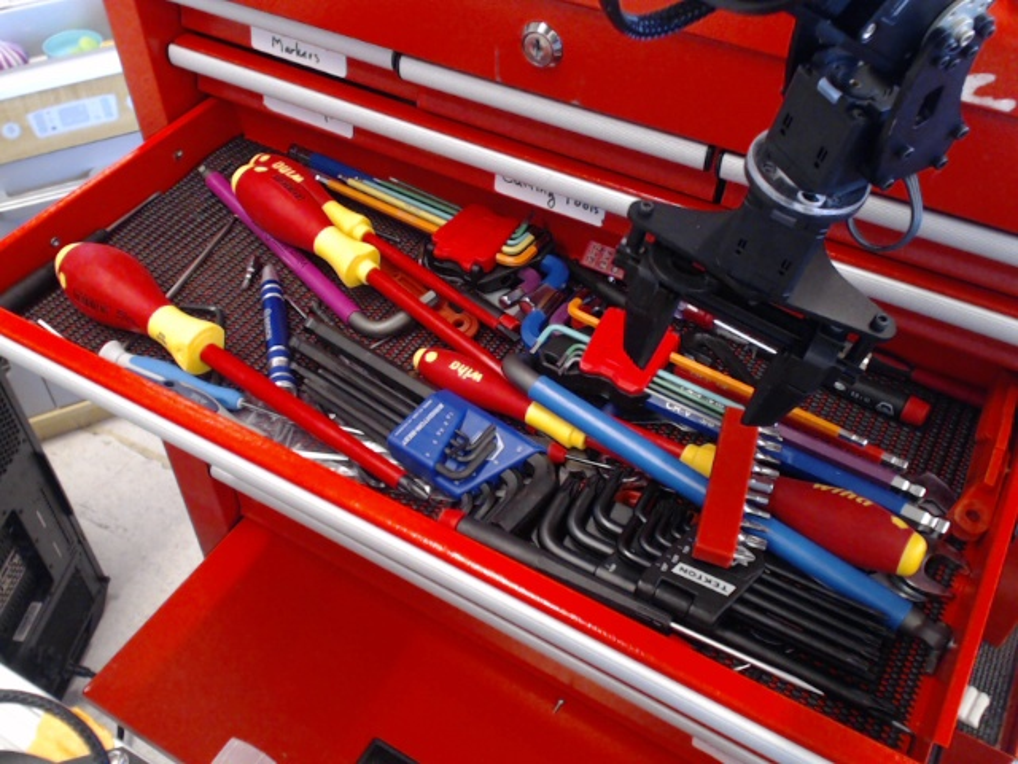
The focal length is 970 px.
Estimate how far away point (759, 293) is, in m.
0.334
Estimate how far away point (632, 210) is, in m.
0.349
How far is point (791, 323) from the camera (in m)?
0.354
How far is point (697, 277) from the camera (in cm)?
36.0
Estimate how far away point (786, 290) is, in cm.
32.9
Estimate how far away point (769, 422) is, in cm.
37.3
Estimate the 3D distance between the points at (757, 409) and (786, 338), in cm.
3.4
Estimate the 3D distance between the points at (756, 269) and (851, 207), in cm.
4.1
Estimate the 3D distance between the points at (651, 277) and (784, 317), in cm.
5.2
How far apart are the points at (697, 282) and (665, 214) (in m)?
0.028
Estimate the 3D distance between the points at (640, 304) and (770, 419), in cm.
6.8
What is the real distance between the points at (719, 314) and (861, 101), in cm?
10.4
